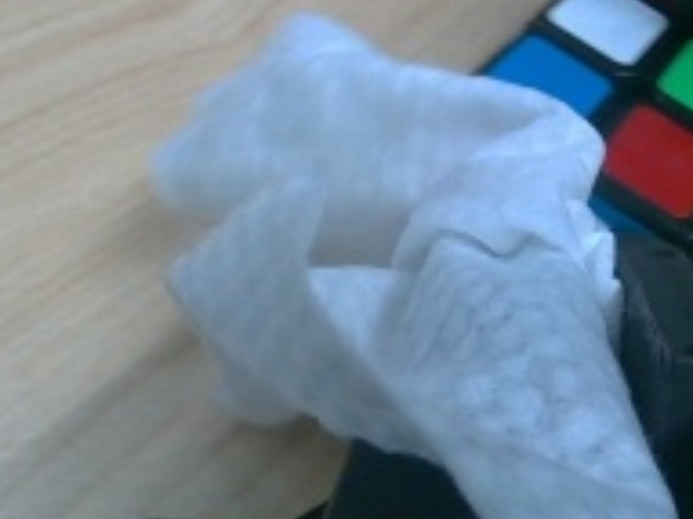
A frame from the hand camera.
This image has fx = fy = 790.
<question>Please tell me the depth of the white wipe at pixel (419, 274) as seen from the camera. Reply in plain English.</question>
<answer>Its depth is about 75 millimetres.</answer>
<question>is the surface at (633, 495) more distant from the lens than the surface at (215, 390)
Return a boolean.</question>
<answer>False</answer>
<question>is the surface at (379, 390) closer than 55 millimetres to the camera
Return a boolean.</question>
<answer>False</answer>
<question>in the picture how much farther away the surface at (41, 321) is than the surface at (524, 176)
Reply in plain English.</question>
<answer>Around 68 millimetres deeper.</answer>
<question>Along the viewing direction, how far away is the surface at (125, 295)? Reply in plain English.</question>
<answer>That's 149 millimetres.</answer>
